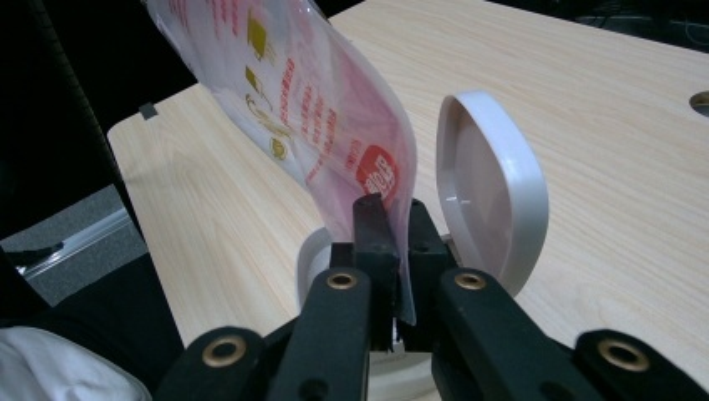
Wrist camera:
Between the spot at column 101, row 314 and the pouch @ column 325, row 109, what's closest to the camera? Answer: The pouch @ column 325, row 109.
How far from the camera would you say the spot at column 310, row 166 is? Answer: Approx. 16.4cm.
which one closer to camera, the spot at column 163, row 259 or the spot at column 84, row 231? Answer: The spot at column 163, row 259.
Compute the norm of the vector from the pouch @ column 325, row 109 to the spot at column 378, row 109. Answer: Approx. 3.3cm.
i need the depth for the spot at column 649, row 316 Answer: Approx. 23.8cm.
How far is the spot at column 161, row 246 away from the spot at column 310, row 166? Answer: Approx. 27.1cm.
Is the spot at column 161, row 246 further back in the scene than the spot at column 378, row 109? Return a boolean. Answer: True
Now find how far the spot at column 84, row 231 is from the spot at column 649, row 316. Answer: Approx. 155.6cm.
